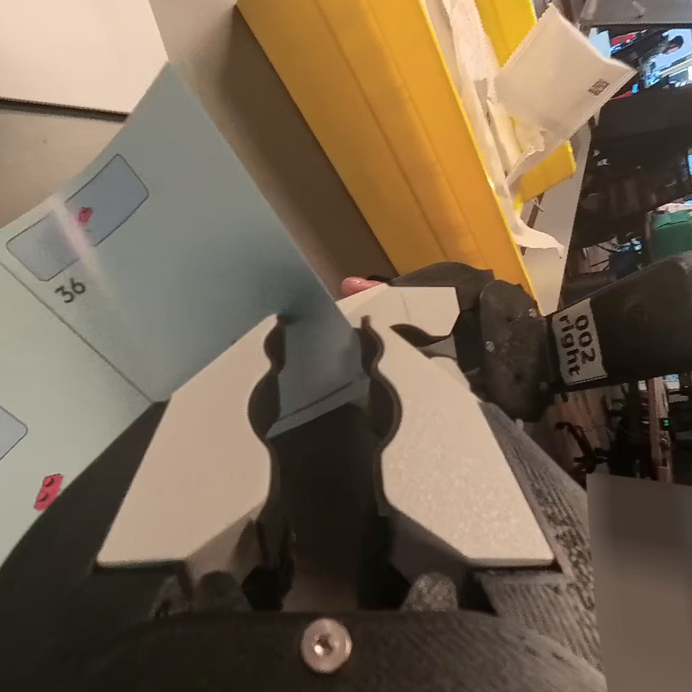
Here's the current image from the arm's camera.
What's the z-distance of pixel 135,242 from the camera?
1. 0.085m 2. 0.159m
2

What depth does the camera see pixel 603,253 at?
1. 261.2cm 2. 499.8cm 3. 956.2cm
2

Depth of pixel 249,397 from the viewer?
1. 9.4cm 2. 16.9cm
1

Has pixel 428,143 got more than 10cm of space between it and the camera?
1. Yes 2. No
1

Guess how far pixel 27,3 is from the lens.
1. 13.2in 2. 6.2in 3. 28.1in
2

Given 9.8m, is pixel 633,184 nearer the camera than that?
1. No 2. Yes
2

